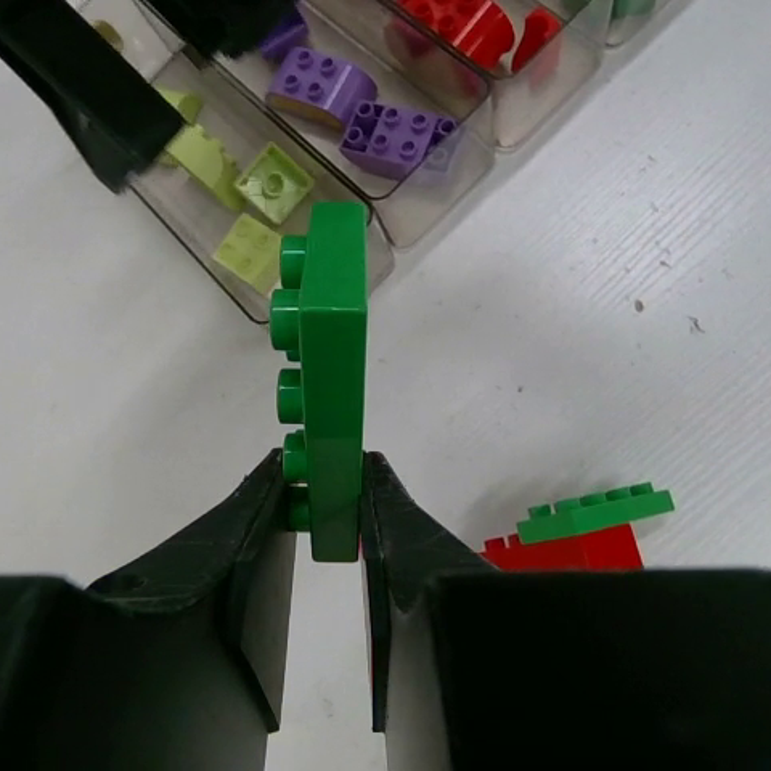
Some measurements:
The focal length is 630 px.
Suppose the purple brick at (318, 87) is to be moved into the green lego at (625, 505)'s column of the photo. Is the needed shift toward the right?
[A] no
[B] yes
[B] yes
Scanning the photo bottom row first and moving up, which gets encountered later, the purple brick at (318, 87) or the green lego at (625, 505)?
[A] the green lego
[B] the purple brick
[B] the purple brick
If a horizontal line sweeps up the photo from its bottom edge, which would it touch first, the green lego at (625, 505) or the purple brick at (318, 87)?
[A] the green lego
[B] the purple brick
[A] the green lego
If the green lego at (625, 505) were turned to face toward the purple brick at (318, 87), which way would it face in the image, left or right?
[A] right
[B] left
[B] left
